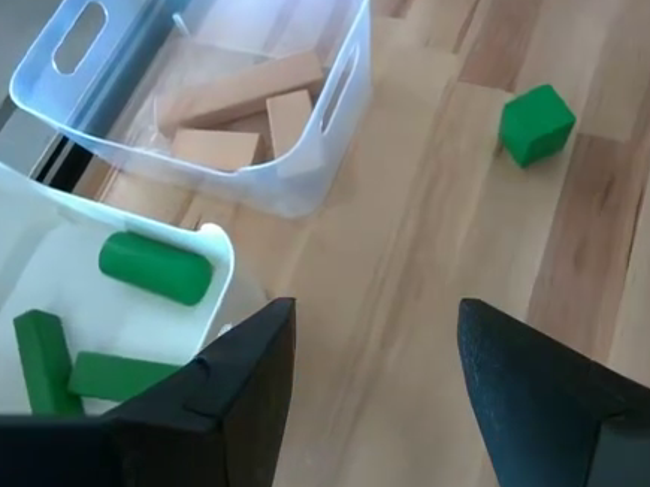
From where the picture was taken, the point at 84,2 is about 322 mm away.
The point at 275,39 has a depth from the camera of 373 mm.
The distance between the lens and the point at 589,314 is 254 mm.
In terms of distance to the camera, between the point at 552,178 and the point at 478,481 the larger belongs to the point at 552,178.
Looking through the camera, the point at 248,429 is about 67 mm away.
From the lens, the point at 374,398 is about 262 mm away.
